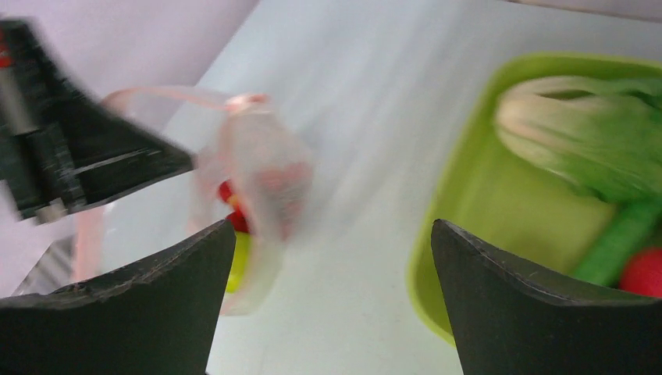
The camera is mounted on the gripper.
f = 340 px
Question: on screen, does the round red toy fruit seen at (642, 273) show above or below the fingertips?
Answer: Below

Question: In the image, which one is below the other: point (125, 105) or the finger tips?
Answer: The finger tips

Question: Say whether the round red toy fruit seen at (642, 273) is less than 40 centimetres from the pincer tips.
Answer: Yep

